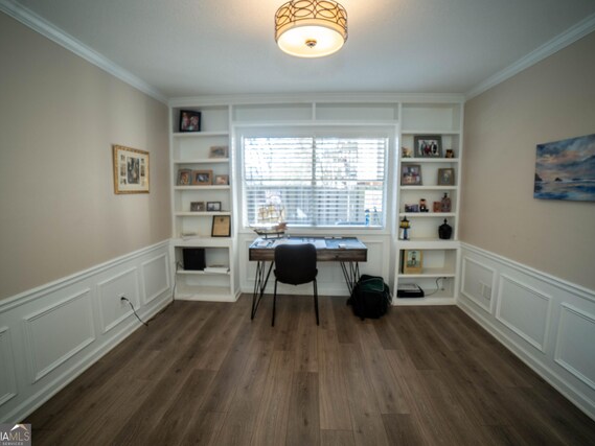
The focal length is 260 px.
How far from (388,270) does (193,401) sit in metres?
2.60

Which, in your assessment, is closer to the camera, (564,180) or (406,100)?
(564,180)

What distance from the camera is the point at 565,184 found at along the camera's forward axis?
1.88 m

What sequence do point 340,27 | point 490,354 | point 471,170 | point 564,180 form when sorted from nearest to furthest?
point 340,27, point 564,180, point 490,354, point 471,170

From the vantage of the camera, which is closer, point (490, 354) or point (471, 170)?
point (490, 354)

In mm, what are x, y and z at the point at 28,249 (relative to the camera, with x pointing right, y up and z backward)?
(-1732, -168, -1709)

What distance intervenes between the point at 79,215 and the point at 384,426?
8.63ft

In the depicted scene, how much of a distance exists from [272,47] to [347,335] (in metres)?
2.66

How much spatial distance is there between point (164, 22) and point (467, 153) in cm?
321

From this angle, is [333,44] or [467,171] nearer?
[333,44]

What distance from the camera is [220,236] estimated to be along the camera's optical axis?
3.45 m

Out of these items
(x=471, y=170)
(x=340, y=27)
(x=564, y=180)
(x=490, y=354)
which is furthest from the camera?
(x=471, y=170)

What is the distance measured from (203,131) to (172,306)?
226 cm

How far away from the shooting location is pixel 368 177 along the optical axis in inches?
137

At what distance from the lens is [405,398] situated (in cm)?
183

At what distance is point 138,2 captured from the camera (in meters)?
1.60

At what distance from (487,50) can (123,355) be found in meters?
3.98

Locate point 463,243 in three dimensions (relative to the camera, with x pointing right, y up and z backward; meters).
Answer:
(1.99, -0.25, -3.14)

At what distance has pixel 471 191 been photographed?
3.01 meters

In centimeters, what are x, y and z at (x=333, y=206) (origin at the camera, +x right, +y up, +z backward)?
(48, 23, -356)

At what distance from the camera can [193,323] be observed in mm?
2863

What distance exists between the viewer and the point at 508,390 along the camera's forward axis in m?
1.91

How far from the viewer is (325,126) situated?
3.37 m
